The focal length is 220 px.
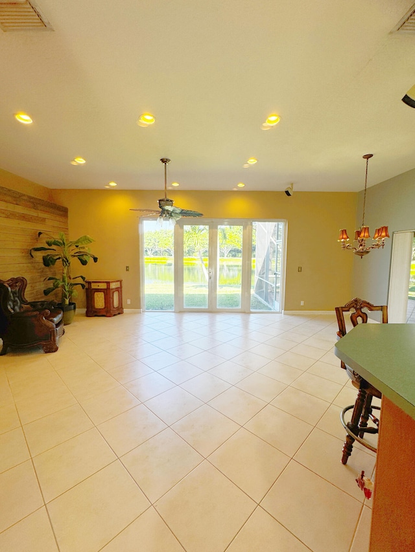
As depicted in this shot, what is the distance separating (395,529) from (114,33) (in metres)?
2.94

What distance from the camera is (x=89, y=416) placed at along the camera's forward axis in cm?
204

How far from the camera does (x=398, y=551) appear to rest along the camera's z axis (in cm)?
78

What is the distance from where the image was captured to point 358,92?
202 cm

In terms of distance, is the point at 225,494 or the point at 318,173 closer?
the point at 225,494

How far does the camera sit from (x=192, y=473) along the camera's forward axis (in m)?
1.52

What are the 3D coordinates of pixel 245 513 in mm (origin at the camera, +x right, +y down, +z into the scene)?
(219, 1371, 1283)

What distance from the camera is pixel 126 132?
8.99 feet

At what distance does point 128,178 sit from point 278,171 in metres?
2.93

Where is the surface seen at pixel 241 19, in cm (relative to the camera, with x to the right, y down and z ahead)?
(21, -161, 139)

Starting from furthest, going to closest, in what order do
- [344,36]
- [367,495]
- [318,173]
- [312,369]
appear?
[318,173] → [312,369] → [344,36] → [367,495]

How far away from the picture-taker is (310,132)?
8.86 ft

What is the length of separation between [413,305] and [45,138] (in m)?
7.58

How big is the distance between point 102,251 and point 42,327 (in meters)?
2.61

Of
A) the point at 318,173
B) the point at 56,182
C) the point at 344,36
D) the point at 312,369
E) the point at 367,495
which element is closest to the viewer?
the point at 367,495

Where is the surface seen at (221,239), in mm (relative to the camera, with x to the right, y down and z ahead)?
(350, -927, 5586)

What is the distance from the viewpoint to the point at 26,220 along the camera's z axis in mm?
4312

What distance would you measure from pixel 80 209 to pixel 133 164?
8.01 ft

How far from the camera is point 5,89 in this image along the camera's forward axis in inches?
79.6

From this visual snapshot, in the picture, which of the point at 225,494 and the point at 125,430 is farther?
the point at 125,430

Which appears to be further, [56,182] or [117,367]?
[56,182]

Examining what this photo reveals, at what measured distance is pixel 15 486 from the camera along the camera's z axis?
1.42m

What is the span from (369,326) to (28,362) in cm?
399
